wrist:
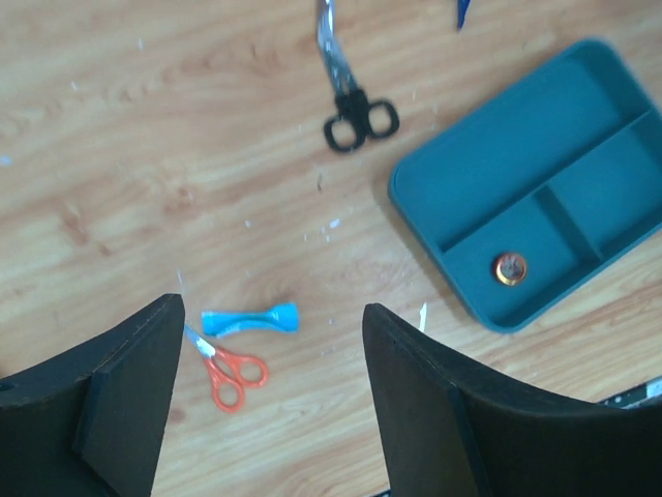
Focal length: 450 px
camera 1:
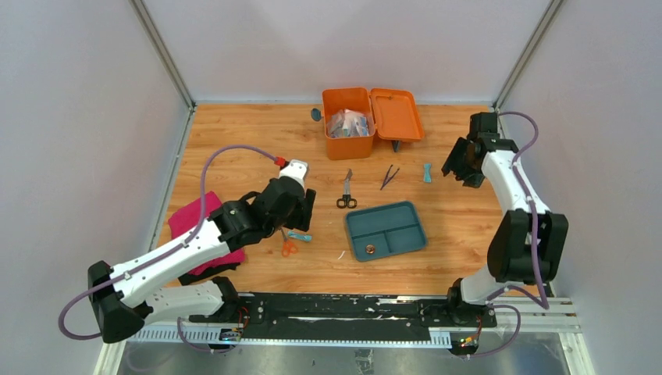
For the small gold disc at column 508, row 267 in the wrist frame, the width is 1.2 in.
